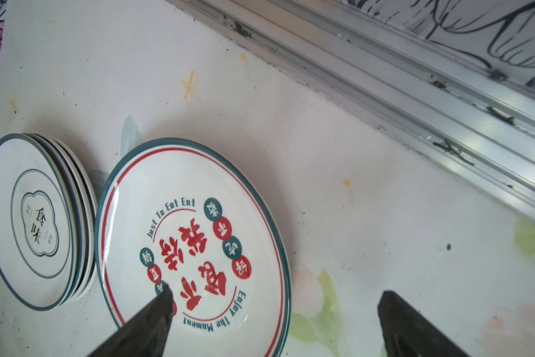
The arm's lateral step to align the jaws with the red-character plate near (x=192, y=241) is 71 mm to the left.
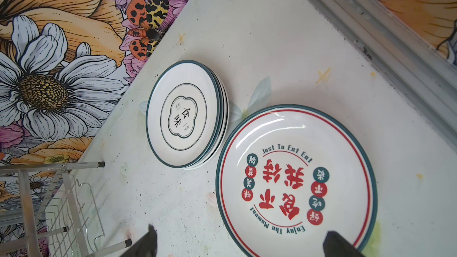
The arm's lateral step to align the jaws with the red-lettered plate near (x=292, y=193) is 71 mm to the right.
